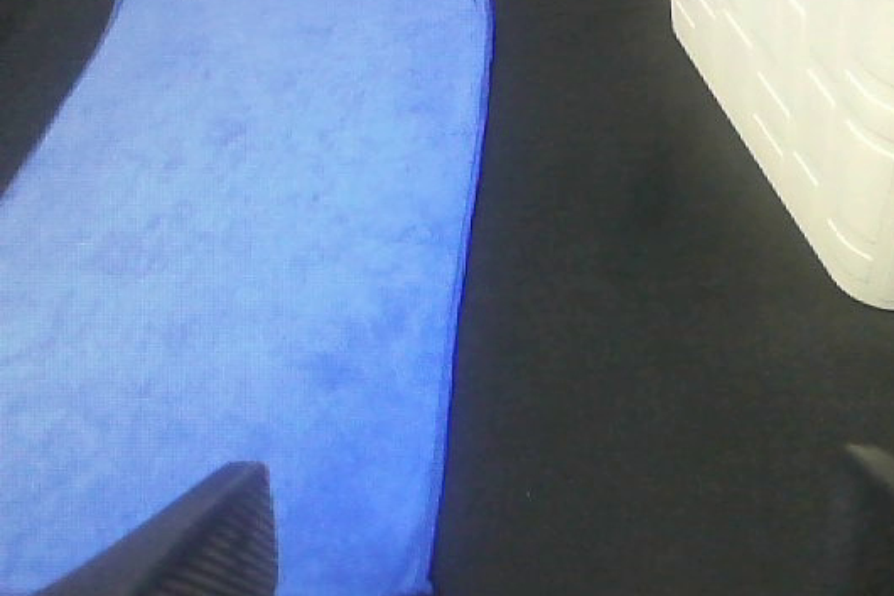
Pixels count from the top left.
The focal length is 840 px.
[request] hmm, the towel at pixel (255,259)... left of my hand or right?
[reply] Left
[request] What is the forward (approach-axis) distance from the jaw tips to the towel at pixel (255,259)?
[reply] 38.6 cm
